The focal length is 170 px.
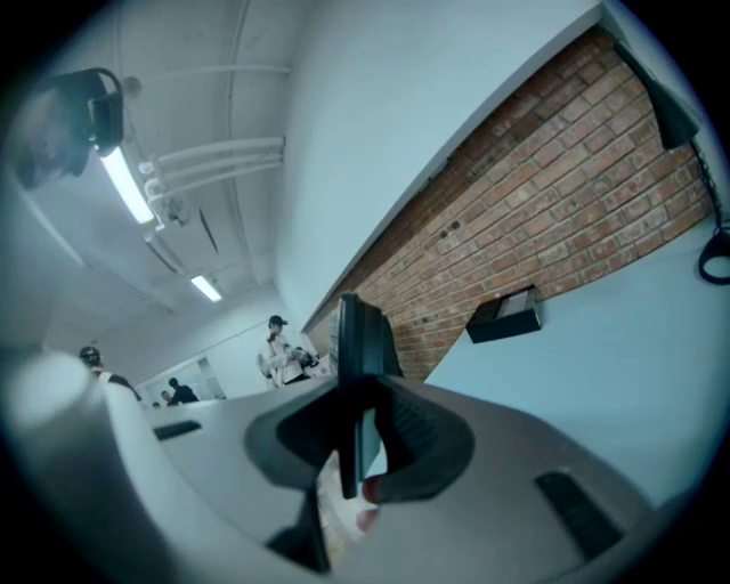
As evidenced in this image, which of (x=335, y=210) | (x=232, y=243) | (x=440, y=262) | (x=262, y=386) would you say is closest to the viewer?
(x=440, y=262)

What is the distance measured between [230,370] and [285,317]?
1.76 m

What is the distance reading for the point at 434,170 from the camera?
56.1 centimetres

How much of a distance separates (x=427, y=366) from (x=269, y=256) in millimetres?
3323

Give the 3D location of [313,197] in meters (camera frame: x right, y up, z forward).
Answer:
(-0.387, 0.693, 1.145)

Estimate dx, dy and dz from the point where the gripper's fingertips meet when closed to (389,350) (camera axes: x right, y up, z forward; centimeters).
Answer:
(15.6, -31.2, 89.4)

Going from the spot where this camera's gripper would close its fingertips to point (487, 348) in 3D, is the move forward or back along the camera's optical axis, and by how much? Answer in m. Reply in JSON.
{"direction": "forward", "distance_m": 0.376}

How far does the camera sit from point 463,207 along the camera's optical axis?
0.59 meters

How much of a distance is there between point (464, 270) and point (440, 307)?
24.8 centimetres

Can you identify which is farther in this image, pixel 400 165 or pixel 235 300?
pixel 235 300

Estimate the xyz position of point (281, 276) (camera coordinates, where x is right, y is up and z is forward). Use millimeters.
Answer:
(-1583, 274, 3013)

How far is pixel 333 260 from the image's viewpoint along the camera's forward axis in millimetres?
1277

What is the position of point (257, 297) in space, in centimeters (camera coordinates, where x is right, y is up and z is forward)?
(-258.4, -14.5, 368.1)

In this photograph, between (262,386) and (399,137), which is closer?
(399,137)

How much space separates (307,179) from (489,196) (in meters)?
1.18

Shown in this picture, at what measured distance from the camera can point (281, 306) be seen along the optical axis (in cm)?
383.0

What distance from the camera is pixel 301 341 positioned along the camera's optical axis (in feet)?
12.40

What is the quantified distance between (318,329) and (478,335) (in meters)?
2.69

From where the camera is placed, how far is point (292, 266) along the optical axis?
2170 millimetres

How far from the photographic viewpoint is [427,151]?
1.566 feet

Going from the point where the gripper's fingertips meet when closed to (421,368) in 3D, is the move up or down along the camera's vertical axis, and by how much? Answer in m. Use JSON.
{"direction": "down", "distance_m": 0.528}

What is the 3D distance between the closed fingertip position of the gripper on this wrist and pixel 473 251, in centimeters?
73.1

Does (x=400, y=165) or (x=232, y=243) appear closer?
(x=400, y=165)

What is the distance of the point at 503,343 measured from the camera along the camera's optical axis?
17.42 inches

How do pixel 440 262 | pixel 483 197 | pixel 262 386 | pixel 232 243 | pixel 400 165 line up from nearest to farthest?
pixel 483 197, pixel 400 165, pixel 440 262, pixel 232 243, pixel 262 386

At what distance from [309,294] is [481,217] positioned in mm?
1928

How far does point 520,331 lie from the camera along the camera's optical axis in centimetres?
41.0
